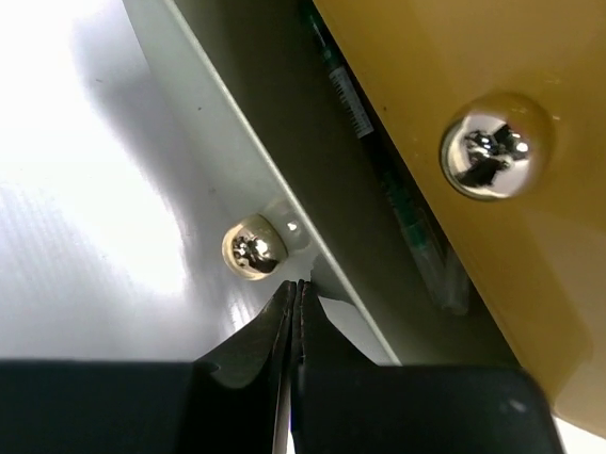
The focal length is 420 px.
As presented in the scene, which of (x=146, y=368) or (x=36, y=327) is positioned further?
(x=36, y=327)

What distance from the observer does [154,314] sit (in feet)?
0.613

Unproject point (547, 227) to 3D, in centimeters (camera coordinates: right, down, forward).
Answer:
(5.8, 0.0, 9.8)

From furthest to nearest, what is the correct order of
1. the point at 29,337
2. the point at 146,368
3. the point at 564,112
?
the point at 29,337 → the point at 564,112 → the point at 146,368

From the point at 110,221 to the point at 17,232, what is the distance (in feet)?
0.114

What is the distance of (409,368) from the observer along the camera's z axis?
3.3cm

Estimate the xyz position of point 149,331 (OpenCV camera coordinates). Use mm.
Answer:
(-68, 47, 186)

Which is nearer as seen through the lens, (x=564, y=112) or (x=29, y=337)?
(x=564, y=112)

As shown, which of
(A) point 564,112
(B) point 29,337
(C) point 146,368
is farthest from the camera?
(B) point 29,337

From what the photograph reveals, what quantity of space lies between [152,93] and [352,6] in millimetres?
120

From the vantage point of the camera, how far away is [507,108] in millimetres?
83

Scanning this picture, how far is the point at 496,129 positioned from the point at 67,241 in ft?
0.555

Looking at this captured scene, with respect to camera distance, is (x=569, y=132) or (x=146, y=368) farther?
(x=569, y=132)

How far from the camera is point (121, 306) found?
0.182 m

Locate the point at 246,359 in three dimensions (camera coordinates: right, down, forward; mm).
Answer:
(-11, 25, 78)

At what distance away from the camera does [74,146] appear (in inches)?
7.15

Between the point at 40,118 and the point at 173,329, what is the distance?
106mm

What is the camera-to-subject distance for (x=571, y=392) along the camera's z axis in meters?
0.129

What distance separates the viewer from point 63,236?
0.177 metres

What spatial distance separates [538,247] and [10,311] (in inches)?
7.51

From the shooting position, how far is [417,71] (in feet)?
0.331

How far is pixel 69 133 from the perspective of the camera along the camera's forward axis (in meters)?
0.182

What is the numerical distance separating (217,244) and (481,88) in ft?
0.461
